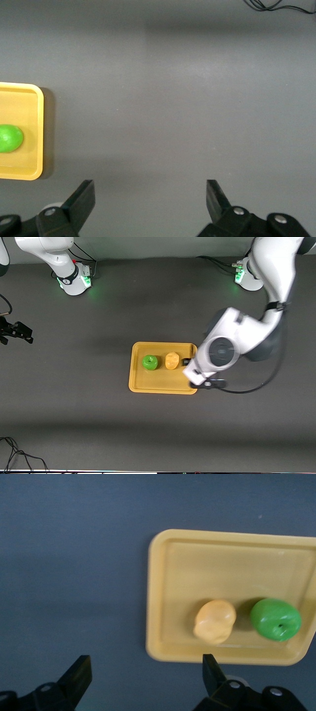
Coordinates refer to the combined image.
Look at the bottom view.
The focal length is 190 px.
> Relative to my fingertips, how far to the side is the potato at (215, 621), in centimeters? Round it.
right by 11
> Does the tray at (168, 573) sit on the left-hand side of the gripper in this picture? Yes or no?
No
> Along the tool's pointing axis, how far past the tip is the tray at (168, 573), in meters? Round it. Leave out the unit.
0.20
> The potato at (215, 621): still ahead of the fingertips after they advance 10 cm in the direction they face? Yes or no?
Yes
